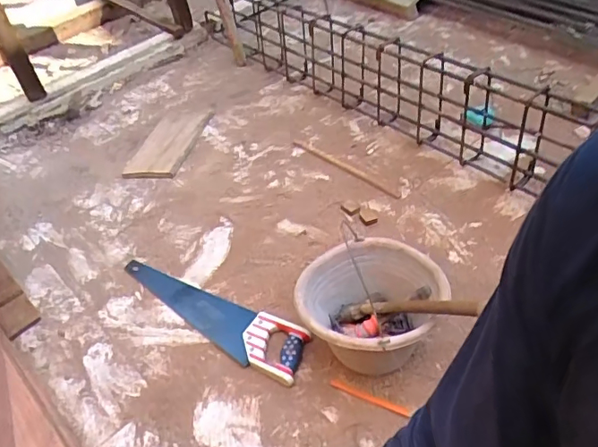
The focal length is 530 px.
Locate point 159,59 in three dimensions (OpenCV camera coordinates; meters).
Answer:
(-0.544, -0.642, 2.061)

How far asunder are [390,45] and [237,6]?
803 millimetres

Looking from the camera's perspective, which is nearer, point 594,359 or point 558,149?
point 594,359

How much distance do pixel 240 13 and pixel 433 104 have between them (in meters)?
0.96

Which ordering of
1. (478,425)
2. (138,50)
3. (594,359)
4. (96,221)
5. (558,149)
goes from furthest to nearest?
(138,50)
(96,221)
(558,149)
(478,425)
(594,359)

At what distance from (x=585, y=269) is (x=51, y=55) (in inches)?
97.13

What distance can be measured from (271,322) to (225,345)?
10.7 cm

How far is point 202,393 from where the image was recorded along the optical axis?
3.366 ft

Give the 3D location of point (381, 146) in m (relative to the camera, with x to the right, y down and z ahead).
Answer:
(0.237, -0.222, 1.511)

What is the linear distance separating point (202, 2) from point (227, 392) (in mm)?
1792

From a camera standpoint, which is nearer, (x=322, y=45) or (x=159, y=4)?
(x=322, y=45)

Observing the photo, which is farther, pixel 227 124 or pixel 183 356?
pixel 227 124

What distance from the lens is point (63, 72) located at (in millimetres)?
2239

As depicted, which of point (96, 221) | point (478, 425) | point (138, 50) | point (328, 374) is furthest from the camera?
point (138, 50)

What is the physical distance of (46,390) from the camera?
1.06 metres

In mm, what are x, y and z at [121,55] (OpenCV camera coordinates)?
(-712, -672, 2114)

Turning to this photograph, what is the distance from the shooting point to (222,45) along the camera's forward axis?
2.10 metres

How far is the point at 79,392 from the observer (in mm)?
1068

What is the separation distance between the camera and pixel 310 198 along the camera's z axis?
1348 millimetres

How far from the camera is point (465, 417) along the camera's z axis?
345 millimetres

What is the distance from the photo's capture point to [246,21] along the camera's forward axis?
209.8 centimetres

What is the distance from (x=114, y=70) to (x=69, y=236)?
2.920ft

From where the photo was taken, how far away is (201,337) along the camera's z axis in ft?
3.68
